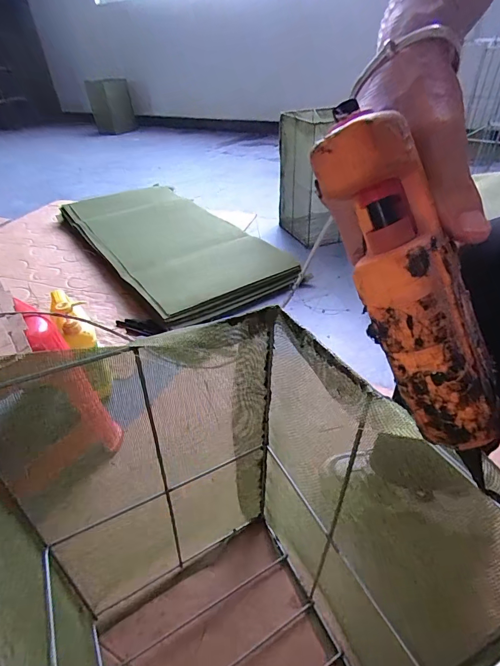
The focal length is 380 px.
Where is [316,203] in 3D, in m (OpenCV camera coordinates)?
(0.256, -0.499, 1.455)

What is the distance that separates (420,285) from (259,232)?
143.3 cm

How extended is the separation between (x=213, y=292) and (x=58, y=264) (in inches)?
26.33

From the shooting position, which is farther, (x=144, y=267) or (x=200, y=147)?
(x=200, y=147)

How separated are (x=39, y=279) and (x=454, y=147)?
1377mm

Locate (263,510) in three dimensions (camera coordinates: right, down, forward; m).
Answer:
(0.021, 0.279, 0.594)

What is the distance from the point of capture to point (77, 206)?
1.645m

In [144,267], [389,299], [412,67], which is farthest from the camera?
[144,267]

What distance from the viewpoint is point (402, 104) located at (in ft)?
0.600

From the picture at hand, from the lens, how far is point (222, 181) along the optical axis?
200.8 centimetres

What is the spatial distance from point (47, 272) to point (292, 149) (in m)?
0.961

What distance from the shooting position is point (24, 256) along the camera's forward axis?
1.399m

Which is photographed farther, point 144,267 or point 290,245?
point 290,245

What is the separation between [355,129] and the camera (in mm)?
142

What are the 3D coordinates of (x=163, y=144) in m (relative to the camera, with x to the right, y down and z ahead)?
(-0.585, -1.277, 2.560)

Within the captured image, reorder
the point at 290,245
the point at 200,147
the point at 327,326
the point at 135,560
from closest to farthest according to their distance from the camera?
the point at 135,560, the point at 327,326, the point at 290,245, the point at 200,147

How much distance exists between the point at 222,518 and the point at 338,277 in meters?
0.836

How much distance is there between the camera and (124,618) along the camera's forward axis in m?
0.511

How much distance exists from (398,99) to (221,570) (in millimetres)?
596

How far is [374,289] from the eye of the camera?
16.4 centimetres

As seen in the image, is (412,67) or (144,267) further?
(144,267)

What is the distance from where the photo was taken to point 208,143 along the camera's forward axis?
264.4cm

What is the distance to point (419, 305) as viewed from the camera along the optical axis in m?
0.155
